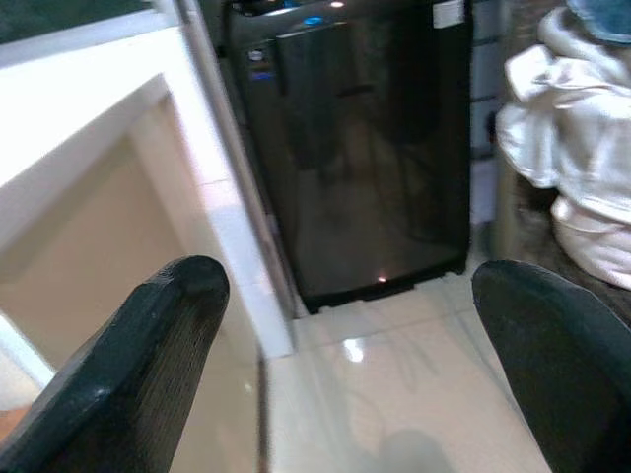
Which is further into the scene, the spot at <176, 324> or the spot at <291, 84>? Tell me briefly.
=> Looks like the spot at <291, 84>.
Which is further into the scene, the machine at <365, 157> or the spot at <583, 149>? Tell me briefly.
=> Looks like the machine at <365, 157>.
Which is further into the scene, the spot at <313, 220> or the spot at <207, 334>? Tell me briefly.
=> Looks like the spot at <313, 220>.
